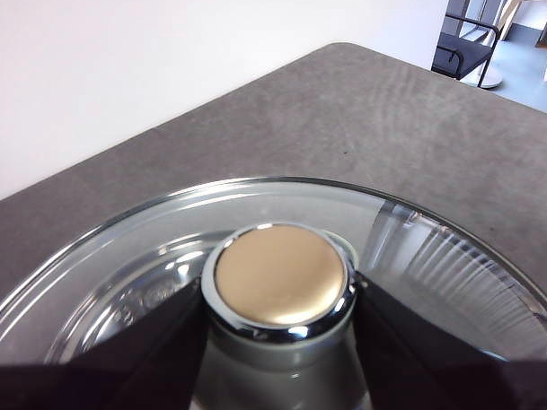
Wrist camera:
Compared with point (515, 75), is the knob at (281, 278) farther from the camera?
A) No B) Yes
A) No
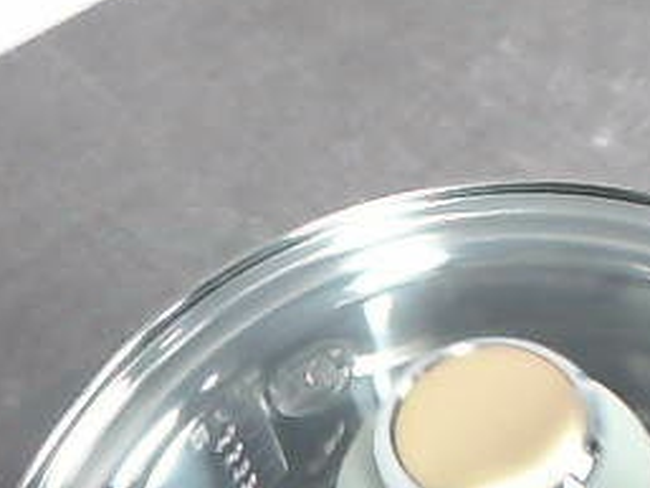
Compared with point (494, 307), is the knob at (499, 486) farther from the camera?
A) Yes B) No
B) No
